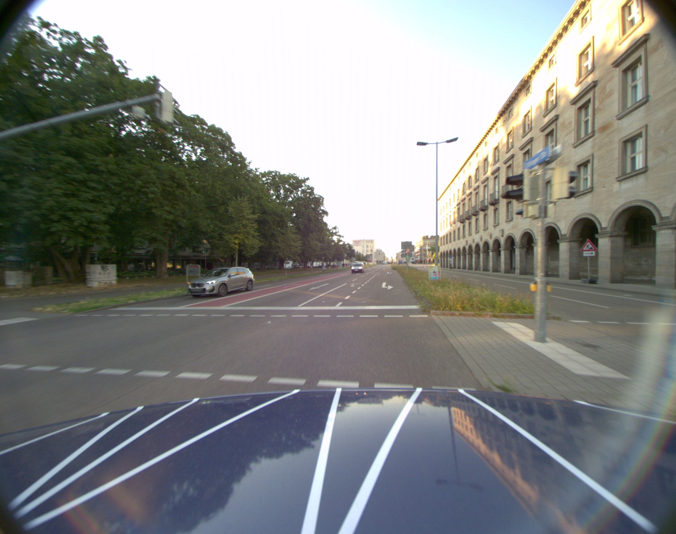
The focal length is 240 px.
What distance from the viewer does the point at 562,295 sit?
1135 cm

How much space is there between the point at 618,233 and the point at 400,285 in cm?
1420

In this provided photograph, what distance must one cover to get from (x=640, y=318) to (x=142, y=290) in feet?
80.8

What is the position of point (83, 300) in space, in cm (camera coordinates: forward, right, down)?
(1243, -1342, 163)

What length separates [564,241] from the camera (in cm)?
1940

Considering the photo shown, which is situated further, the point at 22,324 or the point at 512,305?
the point at 22,324

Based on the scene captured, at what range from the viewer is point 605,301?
32.5ft

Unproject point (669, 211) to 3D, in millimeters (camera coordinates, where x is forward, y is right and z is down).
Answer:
(12060, 16793, -2947)

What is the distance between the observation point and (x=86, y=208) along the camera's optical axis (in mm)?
11547

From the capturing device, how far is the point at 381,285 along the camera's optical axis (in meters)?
16.9

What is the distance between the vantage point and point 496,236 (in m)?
32.0

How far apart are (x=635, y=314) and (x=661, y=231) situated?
32.3ft

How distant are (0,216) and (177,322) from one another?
10.7 metres

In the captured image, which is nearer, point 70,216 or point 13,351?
point 13,351

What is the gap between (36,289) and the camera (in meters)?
14.5

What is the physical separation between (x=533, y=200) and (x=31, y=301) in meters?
20.9

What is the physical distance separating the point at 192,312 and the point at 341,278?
1823cm

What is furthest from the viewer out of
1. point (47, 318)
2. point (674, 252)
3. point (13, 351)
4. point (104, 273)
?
point (104, 273)

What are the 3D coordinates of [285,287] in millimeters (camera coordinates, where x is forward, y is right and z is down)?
(18205, -4120, 1347)

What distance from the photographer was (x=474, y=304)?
6966 mm

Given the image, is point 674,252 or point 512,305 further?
point 674,252

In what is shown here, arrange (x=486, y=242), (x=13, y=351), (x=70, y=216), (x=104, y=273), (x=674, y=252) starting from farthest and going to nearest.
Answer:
(x=486, y=242), (x=104, y=273), (x=674, y=252), (x=70, y=216), (x=13, y=351)

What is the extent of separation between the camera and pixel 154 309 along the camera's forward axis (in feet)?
33.7
